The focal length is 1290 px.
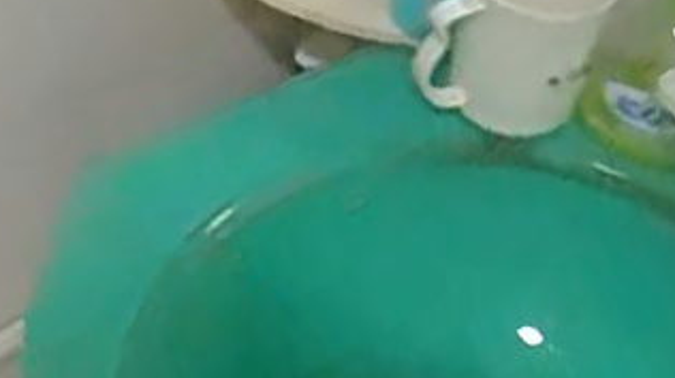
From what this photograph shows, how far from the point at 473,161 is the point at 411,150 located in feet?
0.131

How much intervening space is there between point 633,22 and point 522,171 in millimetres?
116

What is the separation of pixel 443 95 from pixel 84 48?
260mm

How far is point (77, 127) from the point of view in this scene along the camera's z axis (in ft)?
3.050

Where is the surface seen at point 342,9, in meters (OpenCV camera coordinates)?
(0.004, -0.128, 0.921)

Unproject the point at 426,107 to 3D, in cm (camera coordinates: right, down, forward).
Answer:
(5.4, -5.0, 79.6)

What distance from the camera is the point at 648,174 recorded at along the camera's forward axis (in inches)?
31.67

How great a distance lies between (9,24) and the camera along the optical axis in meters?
0.833

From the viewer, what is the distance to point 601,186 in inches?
31.92

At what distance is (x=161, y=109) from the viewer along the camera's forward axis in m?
0.956

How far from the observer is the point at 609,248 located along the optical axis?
0.807 metres

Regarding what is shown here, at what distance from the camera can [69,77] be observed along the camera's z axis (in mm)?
894

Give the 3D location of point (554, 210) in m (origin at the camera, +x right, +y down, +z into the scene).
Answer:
(0.133, 0.013, 0.810)

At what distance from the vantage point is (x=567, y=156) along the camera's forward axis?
809 millimetres

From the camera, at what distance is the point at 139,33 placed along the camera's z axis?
35.48 inches
